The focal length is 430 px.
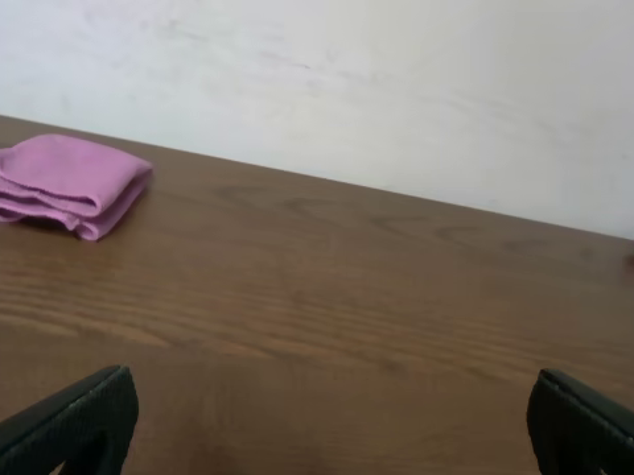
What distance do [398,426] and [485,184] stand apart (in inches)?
19.19

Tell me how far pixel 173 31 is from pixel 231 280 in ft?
1.190

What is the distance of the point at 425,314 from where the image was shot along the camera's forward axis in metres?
0.415

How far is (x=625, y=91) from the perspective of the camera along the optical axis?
2.021 ft

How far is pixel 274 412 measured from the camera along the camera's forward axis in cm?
28.6

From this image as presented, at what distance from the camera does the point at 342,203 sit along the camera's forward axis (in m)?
0.581

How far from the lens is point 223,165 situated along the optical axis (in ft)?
1.949

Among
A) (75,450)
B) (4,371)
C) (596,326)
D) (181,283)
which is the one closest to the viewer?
(75,450)

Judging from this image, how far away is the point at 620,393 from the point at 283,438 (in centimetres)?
32.0

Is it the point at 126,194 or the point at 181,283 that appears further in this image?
the point at 126,194

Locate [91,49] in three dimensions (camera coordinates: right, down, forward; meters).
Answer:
(-0.291, -0.243, 0.560)

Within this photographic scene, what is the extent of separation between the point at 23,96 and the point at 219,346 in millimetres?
492

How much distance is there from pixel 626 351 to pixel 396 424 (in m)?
0.308

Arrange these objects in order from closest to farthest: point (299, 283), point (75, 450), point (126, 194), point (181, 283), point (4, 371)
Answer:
point (75, 450) → point (4, 371) → point (181, 283) → point (299, 283) → point (126, 194)

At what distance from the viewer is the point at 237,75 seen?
584 millimetres

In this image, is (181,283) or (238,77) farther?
(238,77)

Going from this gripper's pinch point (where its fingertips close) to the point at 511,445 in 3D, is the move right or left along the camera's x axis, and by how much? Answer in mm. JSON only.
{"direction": "right", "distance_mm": 140}

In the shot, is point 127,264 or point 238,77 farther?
point 238,77

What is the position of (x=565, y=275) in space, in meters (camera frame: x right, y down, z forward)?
(0.332, 0.050, 0.558)

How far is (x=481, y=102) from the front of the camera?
61.5 centimetres

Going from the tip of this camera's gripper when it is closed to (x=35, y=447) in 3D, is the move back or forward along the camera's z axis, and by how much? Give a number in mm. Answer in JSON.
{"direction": "back", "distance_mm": 29}

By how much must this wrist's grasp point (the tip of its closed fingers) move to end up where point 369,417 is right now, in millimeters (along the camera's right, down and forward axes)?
(35, 92, 203)

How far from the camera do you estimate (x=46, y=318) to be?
30.8cm

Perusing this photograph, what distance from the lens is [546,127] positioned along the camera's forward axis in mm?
637

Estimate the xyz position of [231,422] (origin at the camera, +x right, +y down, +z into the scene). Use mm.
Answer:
(-54, 117, 272)

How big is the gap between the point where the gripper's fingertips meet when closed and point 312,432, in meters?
0.207

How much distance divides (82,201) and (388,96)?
0.420 metres
